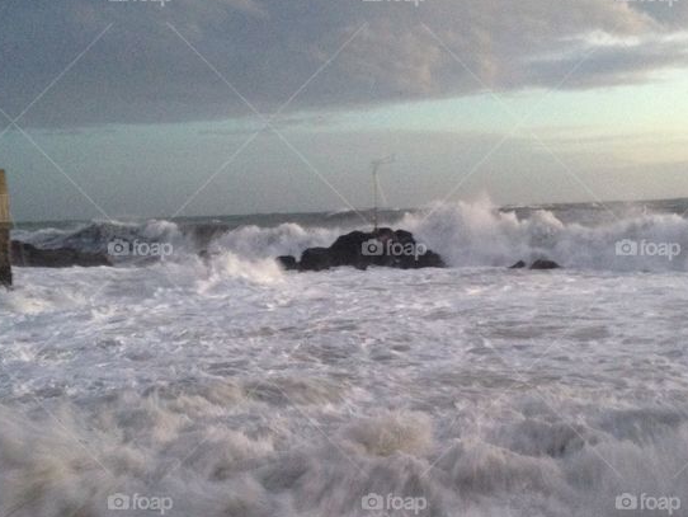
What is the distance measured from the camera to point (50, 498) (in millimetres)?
5892

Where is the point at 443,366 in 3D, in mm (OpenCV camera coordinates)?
(1198, 1301, 9594)

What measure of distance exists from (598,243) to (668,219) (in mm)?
2609

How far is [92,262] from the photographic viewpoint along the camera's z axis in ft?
107

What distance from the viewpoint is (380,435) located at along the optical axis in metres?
6.99

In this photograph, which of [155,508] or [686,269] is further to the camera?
[686,269]

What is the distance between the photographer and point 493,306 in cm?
1485

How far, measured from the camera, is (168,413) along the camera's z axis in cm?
796

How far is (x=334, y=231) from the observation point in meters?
34.9

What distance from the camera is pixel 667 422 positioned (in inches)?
273

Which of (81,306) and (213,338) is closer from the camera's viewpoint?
(213,338)

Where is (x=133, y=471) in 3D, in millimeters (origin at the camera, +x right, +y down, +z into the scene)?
(-1697, 1728, 6469)

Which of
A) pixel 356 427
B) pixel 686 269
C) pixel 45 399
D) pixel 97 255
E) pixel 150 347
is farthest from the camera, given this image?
pixel 97 255

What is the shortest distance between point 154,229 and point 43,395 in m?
32.8

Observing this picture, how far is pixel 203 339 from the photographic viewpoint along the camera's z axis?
12004 millimetres

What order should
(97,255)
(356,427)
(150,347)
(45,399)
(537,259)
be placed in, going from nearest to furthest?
(356,427), (45,399), (150,347), (537,259), (97,255)

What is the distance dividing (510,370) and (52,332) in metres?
8.26

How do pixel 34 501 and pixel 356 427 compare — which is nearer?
pixel 34 501

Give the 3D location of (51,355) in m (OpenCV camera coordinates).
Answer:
(-4.15, 1.38, 11.53)

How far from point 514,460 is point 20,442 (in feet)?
13.7

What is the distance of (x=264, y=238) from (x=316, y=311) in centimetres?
1908

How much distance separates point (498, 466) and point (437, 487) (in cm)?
56

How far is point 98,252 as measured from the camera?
3547cm
